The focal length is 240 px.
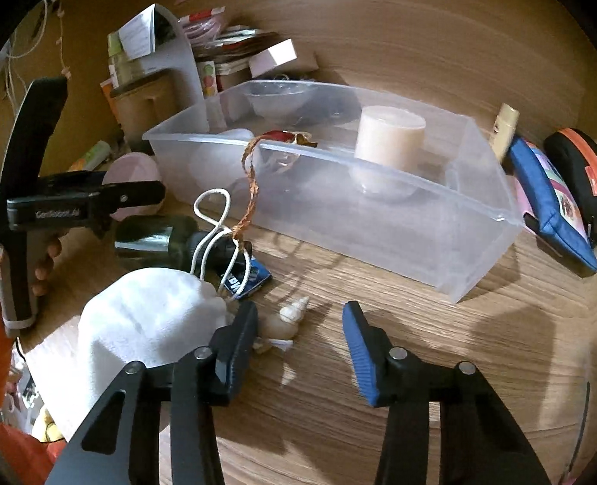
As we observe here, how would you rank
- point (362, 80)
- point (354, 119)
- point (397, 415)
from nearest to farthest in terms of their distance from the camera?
point (397, 415), point (354, 119), point (362, 80)

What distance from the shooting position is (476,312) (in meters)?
0.13

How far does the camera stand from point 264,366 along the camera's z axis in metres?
0.11

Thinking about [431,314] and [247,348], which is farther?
[431,314]

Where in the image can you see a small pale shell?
(289, 317)

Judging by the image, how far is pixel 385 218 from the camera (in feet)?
0.39

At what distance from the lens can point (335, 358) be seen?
11.6cm

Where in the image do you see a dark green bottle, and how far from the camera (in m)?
[155, 239], 0.124 m

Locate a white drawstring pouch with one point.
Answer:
(147, 313)

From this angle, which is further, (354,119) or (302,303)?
(354,119)

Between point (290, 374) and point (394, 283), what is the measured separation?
86 mm

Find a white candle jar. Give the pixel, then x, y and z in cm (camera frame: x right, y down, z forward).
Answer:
(387,138), at (6.5, -7.5, 15.4)

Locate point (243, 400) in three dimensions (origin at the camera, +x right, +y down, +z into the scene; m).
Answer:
(-0.028, 0.081, 0.102)

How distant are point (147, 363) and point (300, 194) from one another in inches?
4.54

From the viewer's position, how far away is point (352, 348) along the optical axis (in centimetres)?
9.5

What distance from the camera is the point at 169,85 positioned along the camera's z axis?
0.24 meters

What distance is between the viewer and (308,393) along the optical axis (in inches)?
4.11

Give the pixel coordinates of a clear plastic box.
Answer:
(380,162)

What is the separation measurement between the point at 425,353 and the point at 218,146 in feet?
0.56

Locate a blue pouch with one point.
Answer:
[550, 212]

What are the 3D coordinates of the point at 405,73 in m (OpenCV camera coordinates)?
(0.149, -0.237, 0.248)

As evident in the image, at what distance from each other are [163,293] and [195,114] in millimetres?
177

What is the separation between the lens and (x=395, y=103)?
0.19 meters
